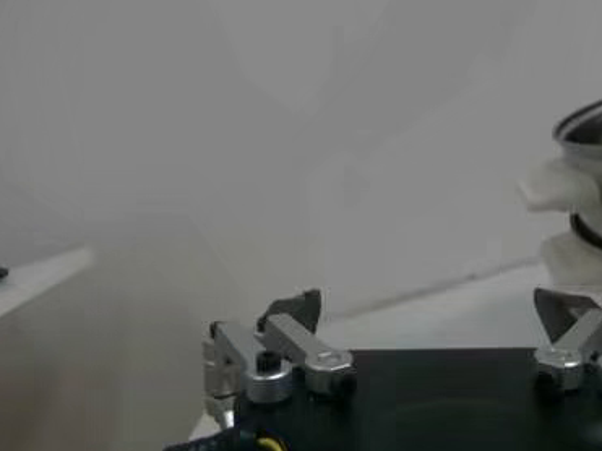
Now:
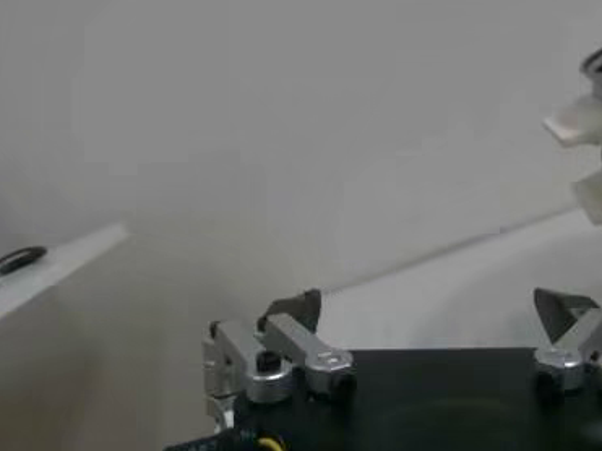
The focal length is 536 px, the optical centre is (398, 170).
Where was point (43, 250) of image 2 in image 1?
[4, 271]
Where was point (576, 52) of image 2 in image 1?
[554, 107]
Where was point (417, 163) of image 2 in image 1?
[393, 204]
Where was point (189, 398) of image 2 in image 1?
[143, 429]
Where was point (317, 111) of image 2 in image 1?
[297, 146]
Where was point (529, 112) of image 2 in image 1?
[505, 162]
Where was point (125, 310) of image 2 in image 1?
[85, 335]
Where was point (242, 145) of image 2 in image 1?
[219, 175]
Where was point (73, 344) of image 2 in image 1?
[26, 367]
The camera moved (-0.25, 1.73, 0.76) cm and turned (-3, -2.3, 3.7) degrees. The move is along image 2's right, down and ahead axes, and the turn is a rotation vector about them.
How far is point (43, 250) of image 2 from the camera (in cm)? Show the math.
Match in image 1: (4, 271)
Lens distortion: too large to triangulate
Depth ~ 63.3 cm
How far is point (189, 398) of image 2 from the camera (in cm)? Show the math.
Match in image 1: (143, 429)
Lens distortion: small
Corrected for the turn = (143, 429) rotated by (3, 2.3, -3.7) degrees = (190, 406)
Disparity in y = 406 - 398 = 8 px, too small to triangulate
Depth ~ 82.1 cm
